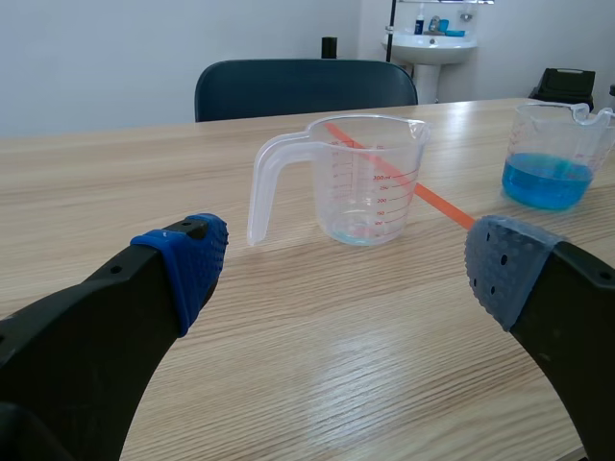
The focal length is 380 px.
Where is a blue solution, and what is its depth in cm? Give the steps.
Position in the image: (541, 181)
Opposite edges: (540, 207), (552, 156)
Size in pixels = √((552 - 540)² + (207 - 156)²) = 52 px
Physical size ≈ 5.2 cm
Distance = focal length · physical size / size in pixels = 380 · 5.2 / 52 = 38.0 cm
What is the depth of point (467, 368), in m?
0.212
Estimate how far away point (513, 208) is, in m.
0.377
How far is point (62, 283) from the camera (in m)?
0.261
